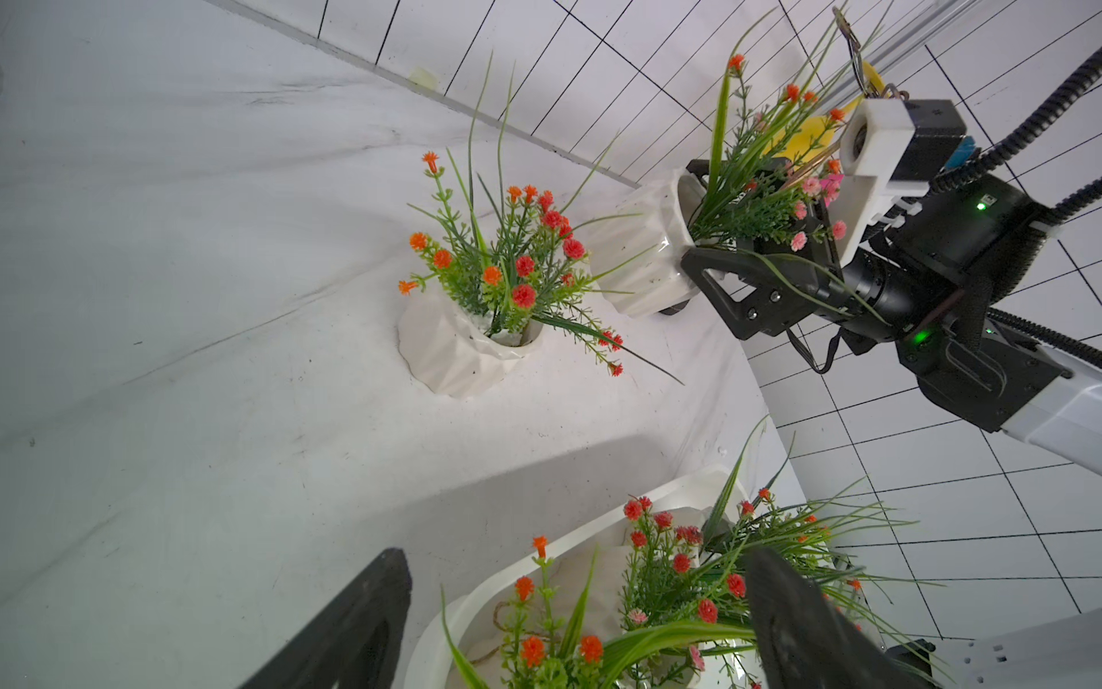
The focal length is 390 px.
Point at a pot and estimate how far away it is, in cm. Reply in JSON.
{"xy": [453, 357], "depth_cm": 25.5}
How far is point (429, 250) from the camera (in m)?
0.190
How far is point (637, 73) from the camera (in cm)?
51.7
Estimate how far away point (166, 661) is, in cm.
16.3
